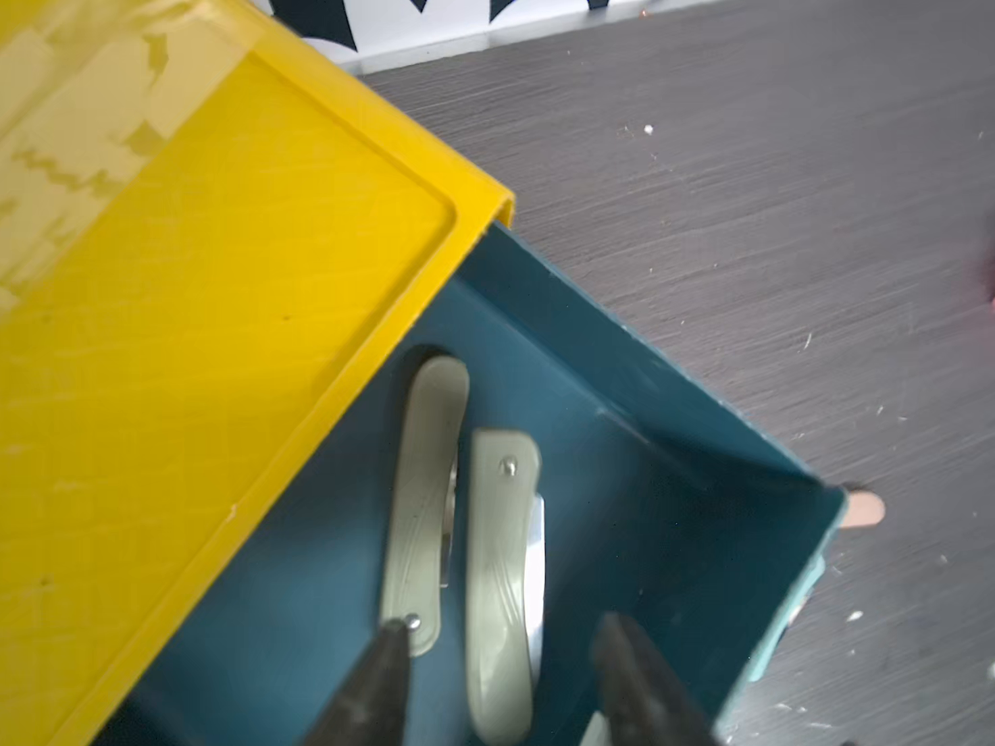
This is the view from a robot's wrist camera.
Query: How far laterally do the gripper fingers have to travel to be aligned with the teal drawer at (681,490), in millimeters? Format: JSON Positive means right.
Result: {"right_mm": 72}
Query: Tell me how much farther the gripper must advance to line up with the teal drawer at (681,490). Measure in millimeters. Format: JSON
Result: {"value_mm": 81}
